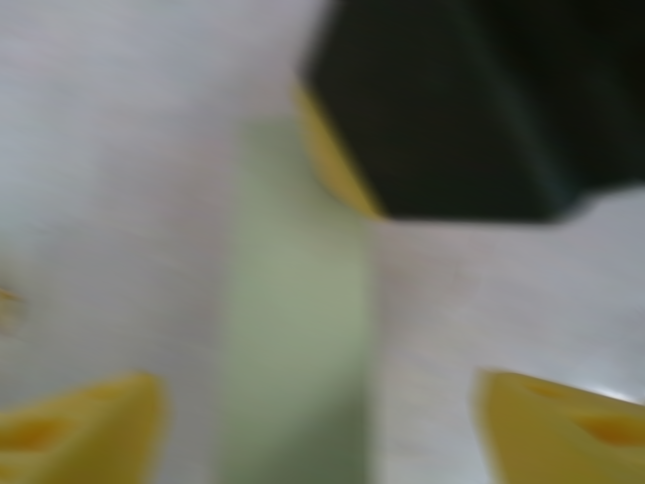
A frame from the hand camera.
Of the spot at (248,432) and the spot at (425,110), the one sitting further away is the spot at (248,432).
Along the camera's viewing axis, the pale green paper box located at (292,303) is 10.7 cm out.
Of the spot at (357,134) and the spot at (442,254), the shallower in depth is the spot at (357,134).
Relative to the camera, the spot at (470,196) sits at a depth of 6.8 cm.
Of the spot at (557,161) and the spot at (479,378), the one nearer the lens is the spot at (557,161).
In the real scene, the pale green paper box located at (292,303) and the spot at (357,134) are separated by 5.0 cm, point to point.
